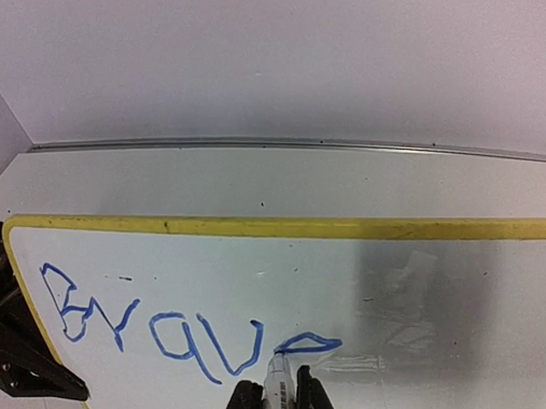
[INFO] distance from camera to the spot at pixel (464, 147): 446 mm
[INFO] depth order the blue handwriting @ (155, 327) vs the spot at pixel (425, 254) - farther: the blue handwriting @ (155, 327)
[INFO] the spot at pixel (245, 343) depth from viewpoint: 145 mm
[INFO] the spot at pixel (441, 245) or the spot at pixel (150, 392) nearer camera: the spot at pixel (441, 245)
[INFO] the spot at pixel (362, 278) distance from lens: 118 mm
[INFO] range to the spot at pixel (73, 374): 204 mm
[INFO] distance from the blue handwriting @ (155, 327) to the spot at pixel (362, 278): 97 mm
